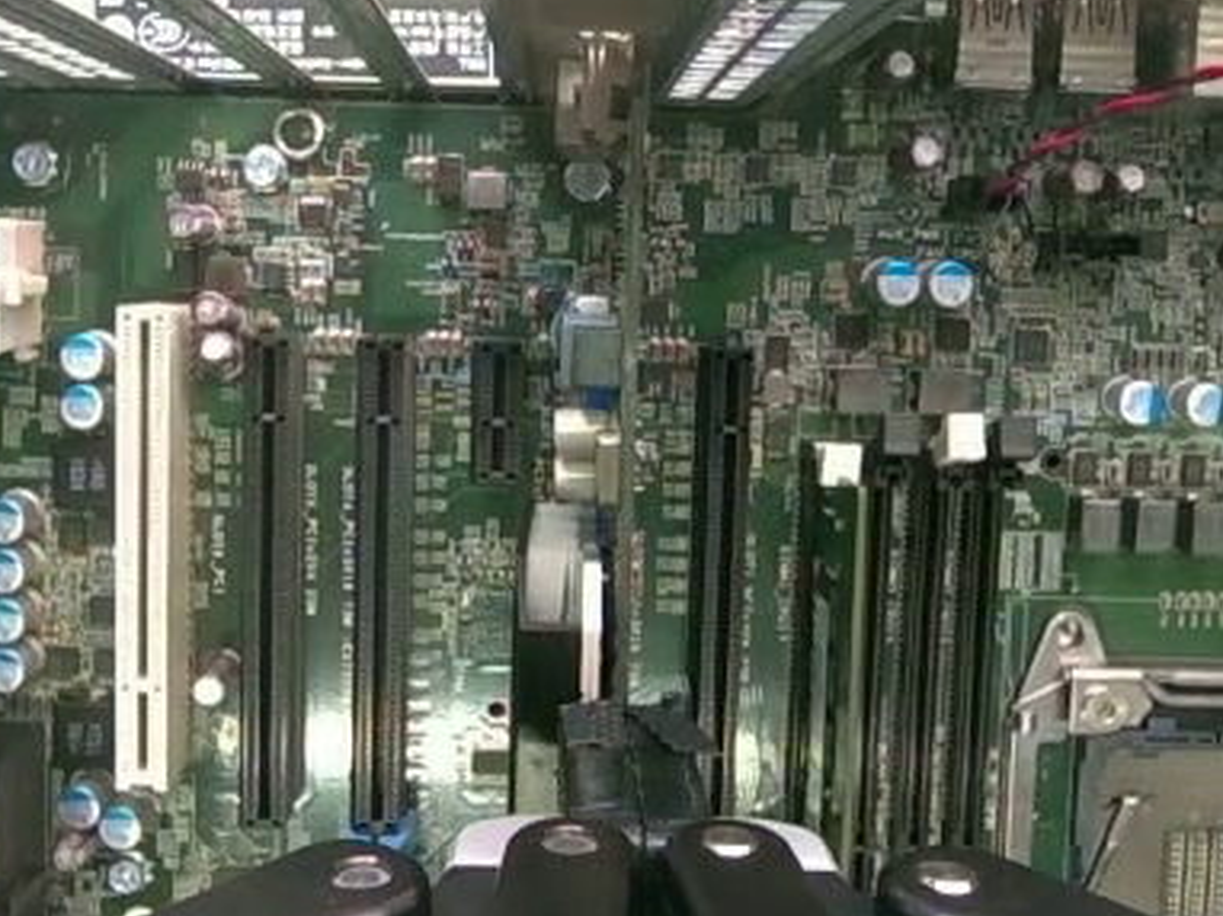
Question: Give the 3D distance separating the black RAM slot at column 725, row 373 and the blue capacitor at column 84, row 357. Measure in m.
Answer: roughly 0.115 m

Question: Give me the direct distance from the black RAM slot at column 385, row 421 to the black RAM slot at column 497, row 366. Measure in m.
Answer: roughly 0.023 m

